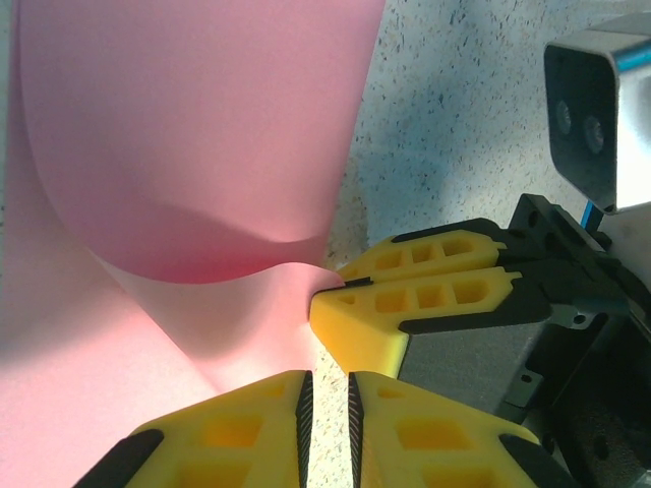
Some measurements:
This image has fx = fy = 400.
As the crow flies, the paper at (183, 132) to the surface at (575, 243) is 12.5 cm.
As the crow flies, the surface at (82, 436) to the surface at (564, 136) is 15.7 cm.
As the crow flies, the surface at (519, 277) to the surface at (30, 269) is 12.6 cm.
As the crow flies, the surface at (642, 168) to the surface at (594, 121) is 1.6 cm.
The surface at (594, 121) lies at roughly 9.7 cm from the camera.
